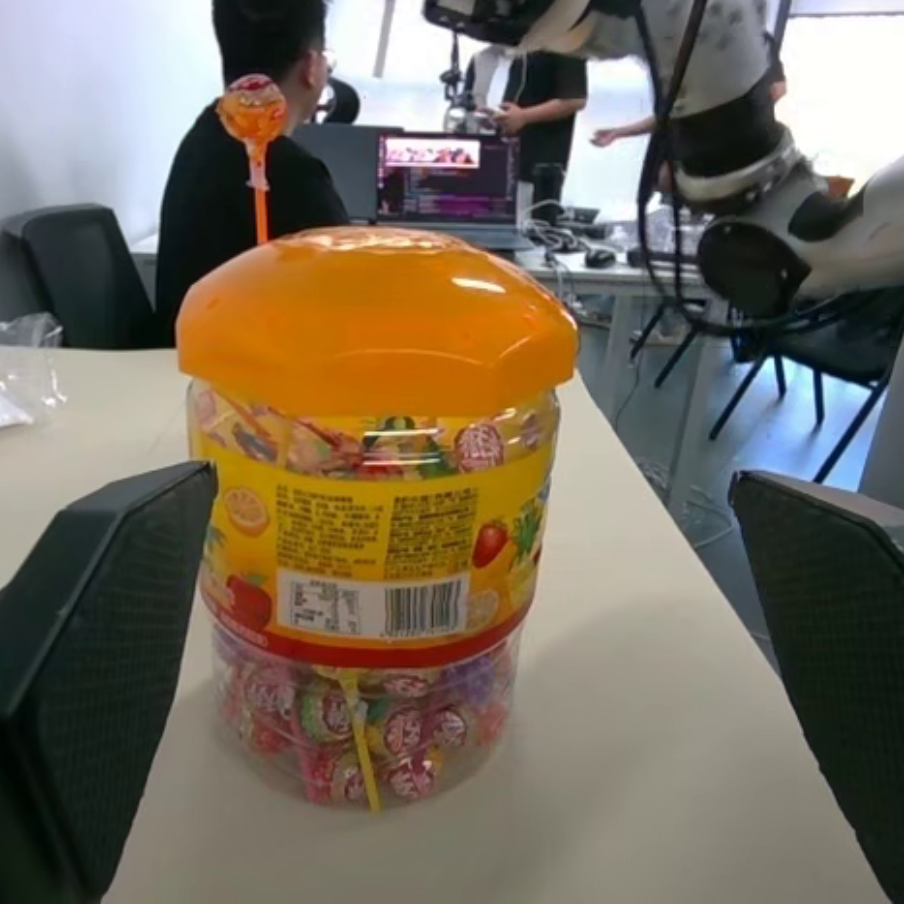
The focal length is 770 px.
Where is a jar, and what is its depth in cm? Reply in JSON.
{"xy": [376, 370], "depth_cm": 21.8}
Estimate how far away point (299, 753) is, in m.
0.28
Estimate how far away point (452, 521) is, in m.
0.23
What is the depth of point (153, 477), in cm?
9.0
